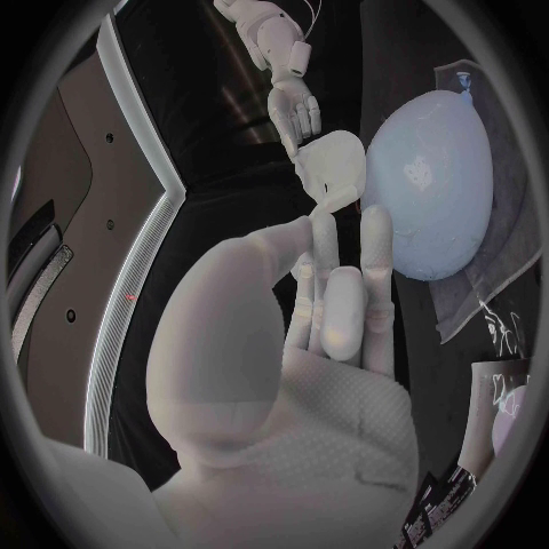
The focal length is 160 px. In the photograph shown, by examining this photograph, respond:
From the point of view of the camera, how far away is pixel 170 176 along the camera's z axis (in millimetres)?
1152

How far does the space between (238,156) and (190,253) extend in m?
0.713

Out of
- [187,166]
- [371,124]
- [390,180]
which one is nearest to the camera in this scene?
[390,180]

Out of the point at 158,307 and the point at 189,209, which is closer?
the point at 158,307

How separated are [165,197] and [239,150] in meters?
0.762

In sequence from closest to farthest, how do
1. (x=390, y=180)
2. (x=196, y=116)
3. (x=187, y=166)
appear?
(x=390, y=180)
(x=196, y=116)
(x=187, y=166)

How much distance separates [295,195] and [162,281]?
1.056 m

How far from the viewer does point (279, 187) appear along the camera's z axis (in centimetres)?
102.6

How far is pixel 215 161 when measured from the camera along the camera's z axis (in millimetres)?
1138

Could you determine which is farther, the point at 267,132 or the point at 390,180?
the point at 267,132

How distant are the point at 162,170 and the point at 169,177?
0.090 m

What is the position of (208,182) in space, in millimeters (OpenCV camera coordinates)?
(-647, -709, 1295)

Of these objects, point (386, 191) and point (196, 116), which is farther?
point (196, 116)

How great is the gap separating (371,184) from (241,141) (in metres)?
1.182

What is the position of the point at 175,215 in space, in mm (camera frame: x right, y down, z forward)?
(-968, -459, 1260)

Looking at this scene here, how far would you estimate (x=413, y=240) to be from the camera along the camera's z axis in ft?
0.371

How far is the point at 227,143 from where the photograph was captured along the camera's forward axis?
1.016 m

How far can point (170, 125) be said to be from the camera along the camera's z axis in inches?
35.11

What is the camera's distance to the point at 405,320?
10.87 inches

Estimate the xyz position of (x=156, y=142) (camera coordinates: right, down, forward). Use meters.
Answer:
(-1.057, -0.935, 0.923)

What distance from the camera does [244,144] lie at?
1.012 m

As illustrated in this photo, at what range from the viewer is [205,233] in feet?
3.374

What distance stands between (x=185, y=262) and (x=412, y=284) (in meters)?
1.171
